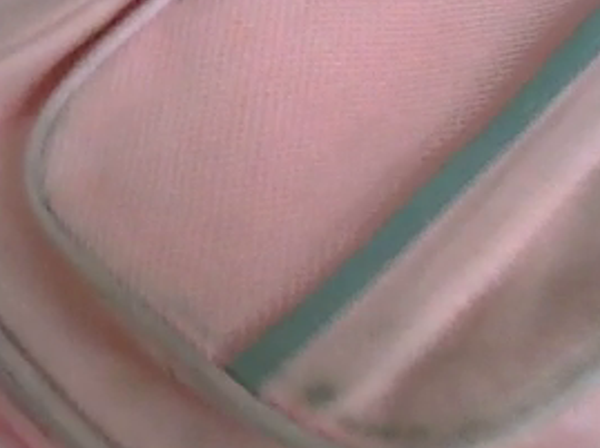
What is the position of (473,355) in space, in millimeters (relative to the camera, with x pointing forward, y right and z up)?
(187, 37, -28)

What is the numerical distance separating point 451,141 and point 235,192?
0.177 feet

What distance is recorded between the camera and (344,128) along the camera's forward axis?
0.215 metres

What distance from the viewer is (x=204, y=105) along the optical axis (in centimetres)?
21.7

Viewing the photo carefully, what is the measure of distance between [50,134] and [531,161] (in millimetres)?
116

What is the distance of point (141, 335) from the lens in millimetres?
193

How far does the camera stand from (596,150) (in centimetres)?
21.1

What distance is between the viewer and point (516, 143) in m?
0.213

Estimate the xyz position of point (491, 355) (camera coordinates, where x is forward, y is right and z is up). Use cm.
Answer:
(18.7, 4.1, -2.8)

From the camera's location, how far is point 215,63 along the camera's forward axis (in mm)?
222

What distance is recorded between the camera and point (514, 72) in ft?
0.735

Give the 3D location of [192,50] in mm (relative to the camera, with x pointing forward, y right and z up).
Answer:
(223, -27, 43)

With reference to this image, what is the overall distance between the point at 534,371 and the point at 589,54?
0.285 feet

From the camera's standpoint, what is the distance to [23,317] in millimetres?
208

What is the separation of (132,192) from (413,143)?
0.223ft

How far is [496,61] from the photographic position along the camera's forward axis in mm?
225

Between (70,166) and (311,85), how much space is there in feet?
0.201
